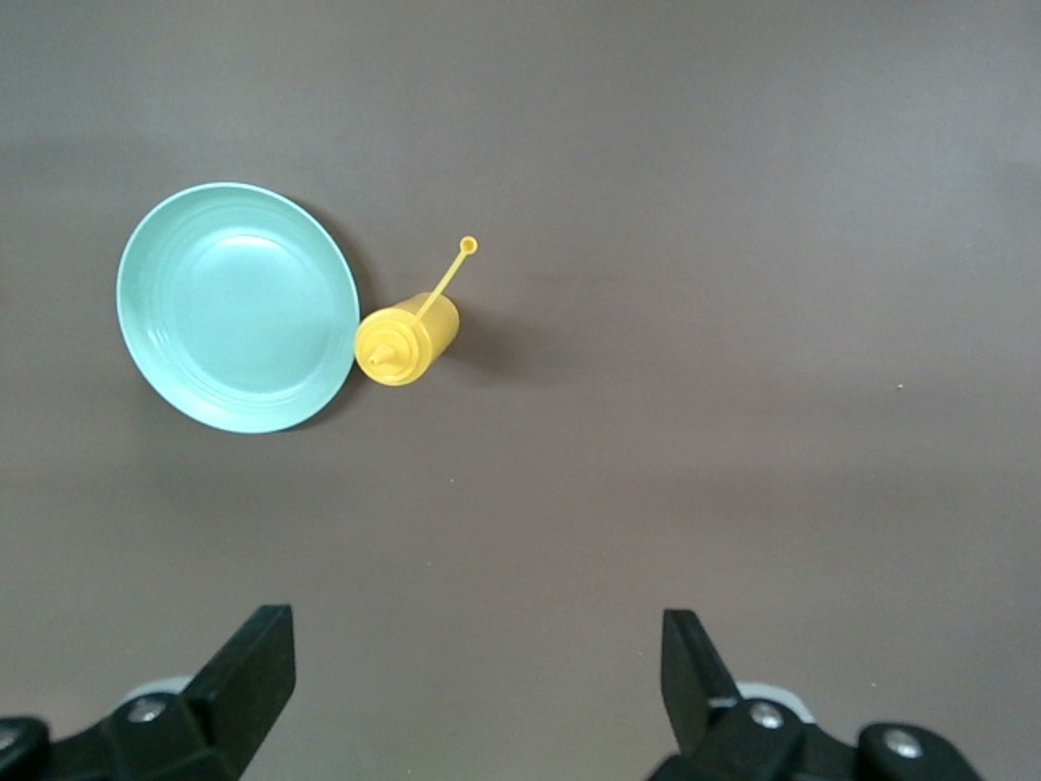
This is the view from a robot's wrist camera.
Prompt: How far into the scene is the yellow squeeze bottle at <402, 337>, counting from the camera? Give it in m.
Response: Estimated at 0.370 m.

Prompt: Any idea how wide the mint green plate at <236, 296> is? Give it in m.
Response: About 0.196 m.

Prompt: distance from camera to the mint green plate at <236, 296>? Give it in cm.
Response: The camera is 51.7 cm from the mint green plate at <236, 296>.

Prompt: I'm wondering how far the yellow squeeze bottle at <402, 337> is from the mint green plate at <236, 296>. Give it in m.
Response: Roughly 0.227 m.

